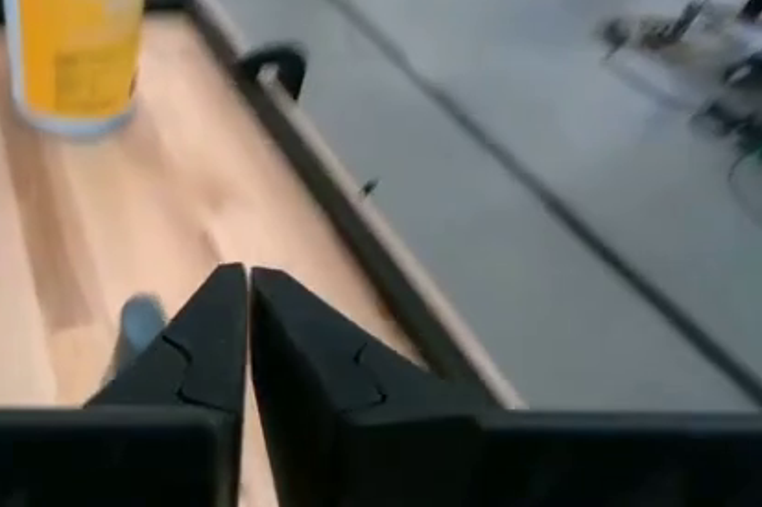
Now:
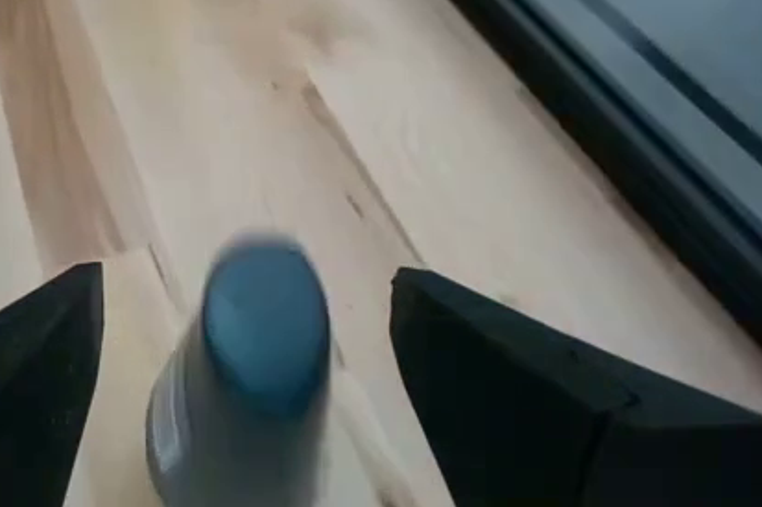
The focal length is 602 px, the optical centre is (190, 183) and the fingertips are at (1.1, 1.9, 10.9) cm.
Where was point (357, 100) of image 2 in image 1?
[233, 242]
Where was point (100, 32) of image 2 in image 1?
[83, 196]
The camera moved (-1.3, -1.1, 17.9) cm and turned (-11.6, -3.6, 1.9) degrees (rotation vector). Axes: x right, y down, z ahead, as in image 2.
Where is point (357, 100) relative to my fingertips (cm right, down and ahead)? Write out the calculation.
Same point in image 1: (233, 242)
Lens distortion: small
Without the rotation = (233, 242) rotated by (11.6, 3.6, -1.9) degrees = (271, 118)
Shift in x = 271 - 357 = -86 px
Pixels from centre = 271 - 190 = 81 px
Depth = (focal length * move right - pixels from centre * move ahead) / shift = (602 * (-1.3) - 81 * 17.9) / (-86) = (-782.6 - 1449.9) / (-86) = -2232.5 / (-86) = 26.0 cm
Right of the camera = (x - centre x) * depth / focal length = (357 - 190) * 26.0 / 602 = 7.2 cm
Down from the camera = (y - centre y) * depth / focal length = (100 - 183) * 26.0 / 602 = -3.6 cm
From the fingertips = (right, down, depth) - fingertips = (7.2, -3.6, 26.0) - (1.1, 1.9, 10.9) = (6.1, -5.5, 15.1) cm
Would closing now pinch that exact spot? no
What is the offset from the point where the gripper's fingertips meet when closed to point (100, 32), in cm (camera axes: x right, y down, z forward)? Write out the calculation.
Same point in image 1: (83, 196)
Lens distortion: small
Without the rotation = (83, 196) rotated by (11.6, 3.6, -1.9) degrees = (119, 76)
Shift in y = 76 - 32 = 44 px
Pixels from centre = 76 - 183 = -107 px
Depth = (focal length * move down - pixels from centre * move ahead) / shift = (602 * (-1.1) - (-107) * 17.9) / 44 = (-662.2 - (-1915.3)) / 44 = 1253.1 / 44 = 28.5 cm
Right of the camera = (x - centre x) * depth / focal length = (100 - 190) * 28.5 / 602 = -4.3 cm
Down from the camera = (y - centre y) * depth / focal length = (32 - 183) * 28.5 / 602 = -7.1 cm
From the fingertips = (right, down, depth) - fingertips = (-4.3, -7.1, 28.5) - (1.1, 1.9, 10.9) = (-5.4, -9.0, 17.6) cm
Would closing now pinch that exact spot? no
